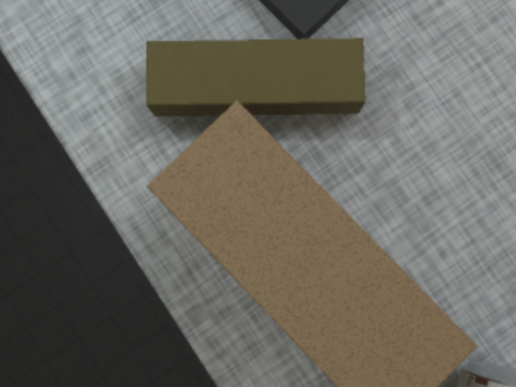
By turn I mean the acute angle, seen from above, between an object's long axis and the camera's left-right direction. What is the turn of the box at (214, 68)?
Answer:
1°
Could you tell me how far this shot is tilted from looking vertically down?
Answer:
5°
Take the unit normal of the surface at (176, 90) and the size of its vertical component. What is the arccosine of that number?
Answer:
0°
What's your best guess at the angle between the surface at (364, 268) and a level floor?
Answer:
0°
